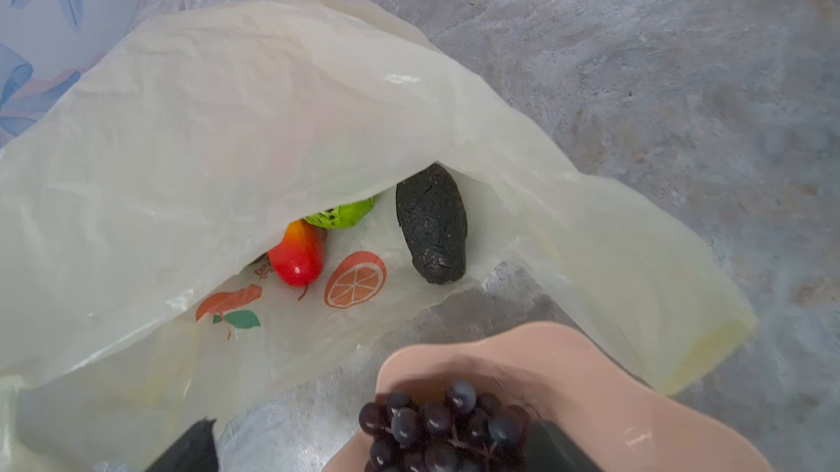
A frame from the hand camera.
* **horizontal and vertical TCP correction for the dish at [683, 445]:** 16.7 cm right; 10.7 cm down
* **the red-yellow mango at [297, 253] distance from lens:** 31.6 cm
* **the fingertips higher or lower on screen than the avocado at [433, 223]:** lower
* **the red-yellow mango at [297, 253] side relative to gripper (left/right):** left
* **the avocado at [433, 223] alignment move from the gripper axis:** 3.8 cm right; 3.4 cm down
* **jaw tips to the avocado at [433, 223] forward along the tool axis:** 18.4 cm
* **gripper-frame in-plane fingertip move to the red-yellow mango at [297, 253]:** 6.9 cm left; 7.3 cm down
